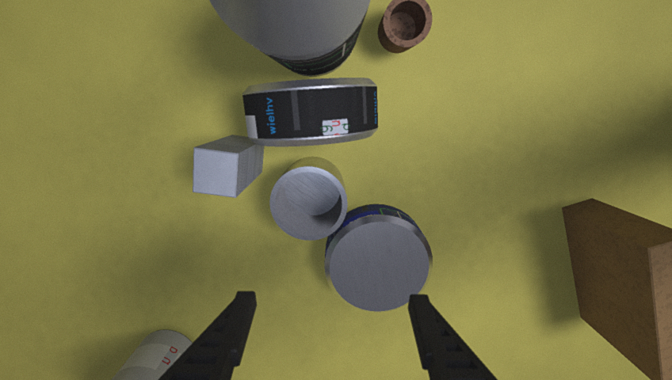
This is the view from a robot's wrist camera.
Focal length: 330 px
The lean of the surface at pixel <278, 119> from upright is 70°.
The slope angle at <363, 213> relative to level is 89°.
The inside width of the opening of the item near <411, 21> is 2.3 cm.
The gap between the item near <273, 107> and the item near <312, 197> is 1.8 cm.
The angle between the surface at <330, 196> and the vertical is 90°.
